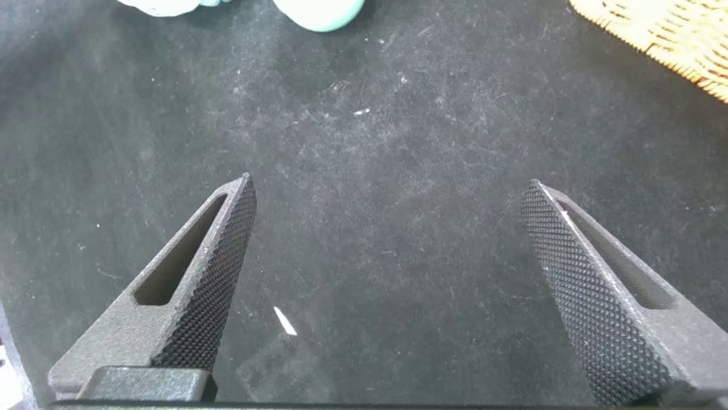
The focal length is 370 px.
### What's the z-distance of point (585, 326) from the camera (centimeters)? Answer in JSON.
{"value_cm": 8.9}

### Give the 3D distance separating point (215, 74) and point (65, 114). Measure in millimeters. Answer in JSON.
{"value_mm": 155}

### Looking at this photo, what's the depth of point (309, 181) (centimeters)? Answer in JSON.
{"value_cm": 25.1}

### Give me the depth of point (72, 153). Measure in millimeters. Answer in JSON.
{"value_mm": 317}

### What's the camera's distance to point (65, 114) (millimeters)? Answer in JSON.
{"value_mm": 330}

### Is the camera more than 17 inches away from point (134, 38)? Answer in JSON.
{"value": false}

